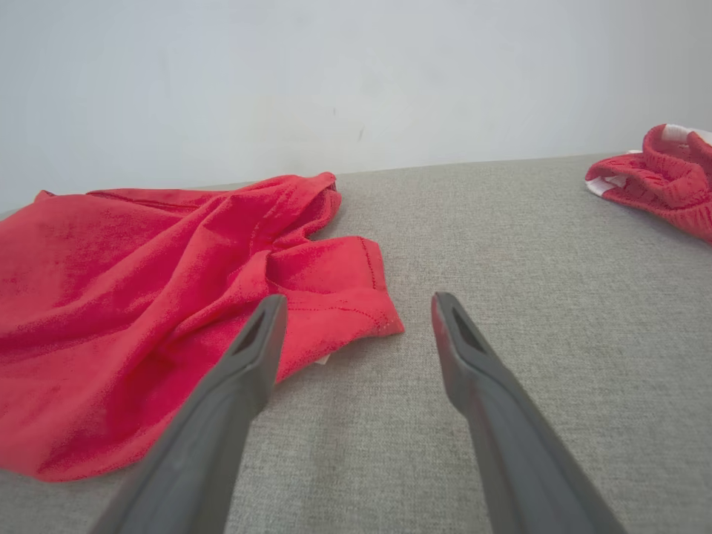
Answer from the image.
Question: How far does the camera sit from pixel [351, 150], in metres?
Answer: Around 0.556 metres.

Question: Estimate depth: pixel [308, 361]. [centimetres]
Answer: The camera is 16.4 centimetres from pixel [308, 361].

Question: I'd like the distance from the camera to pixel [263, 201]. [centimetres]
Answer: Roughly 25.2 centimetres from the viewpoint.

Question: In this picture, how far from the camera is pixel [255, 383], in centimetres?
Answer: Maybe 8.5 centimetres.

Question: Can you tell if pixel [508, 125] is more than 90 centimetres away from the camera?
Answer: no

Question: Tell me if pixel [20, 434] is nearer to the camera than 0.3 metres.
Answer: yes

